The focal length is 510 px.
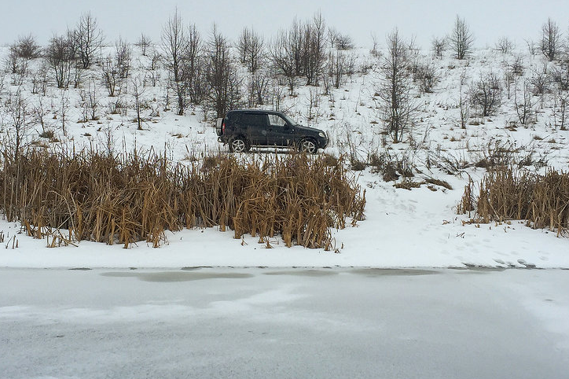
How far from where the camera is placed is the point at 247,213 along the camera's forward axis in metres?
6.71

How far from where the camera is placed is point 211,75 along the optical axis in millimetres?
22112

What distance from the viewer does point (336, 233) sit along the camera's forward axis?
708 cm

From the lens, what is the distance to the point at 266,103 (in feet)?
73.3

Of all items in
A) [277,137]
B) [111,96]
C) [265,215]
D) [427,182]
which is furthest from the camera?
[111,96]

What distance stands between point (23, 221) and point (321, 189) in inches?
160

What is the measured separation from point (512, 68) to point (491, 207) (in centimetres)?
2333

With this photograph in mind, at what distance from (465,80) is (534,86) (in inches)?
125

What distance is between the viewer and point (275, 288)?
456cm

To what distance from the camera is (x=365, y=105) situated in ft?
74.7

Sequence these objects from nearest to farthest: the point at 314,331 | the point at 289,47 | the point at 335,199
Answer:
the point at 314,331 → the point at 335,199 → the point at 289,47

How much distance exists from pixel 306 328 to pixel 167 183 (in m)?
4.11

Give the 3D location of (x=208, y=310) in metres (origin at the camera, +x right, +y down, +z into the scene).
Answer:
(-0.56, 0.89, 3.86)

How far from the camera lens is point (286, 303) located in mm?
4094

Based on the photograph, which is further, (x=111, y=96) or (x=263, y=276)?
(x=111, y=96)

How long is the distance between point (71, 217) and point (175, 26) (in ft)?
71.1

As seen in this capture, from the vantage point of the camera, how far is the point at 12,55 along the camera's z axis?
87.3 feet

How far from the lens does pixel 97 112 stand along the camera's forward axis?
20.5m

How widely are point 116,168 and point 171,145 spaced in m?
9.13

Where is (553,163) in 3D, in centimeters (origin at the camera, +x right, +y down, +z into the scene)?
(753, -74, 1453)

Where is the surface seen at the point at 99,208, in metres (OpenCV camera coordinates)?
(-2.21, 0.22, 6.10)

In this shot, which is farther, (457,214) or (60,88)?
(60,88)

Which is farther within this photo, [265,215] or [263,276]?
[265,215]
